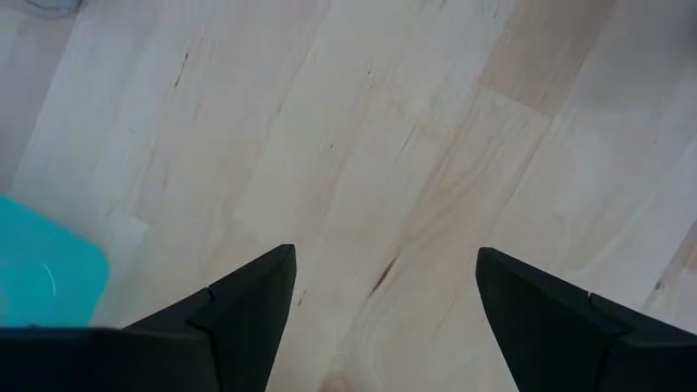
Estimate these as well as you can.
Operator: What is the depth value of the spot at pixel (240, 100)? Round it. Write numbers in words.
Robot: twenty-one centimetres
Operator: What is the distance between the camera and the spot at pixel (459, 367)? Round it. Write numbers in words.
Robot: twenty-one centimetres
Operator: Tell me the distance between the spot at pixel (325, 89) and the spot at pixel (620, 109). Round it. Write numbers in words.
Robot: sixteen centimetres
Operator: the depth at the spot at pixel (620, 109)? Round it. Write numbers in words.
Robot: nineteen centimetres
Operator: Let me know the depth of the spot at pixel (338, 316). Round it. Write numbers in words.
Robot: twenty-one centimetres
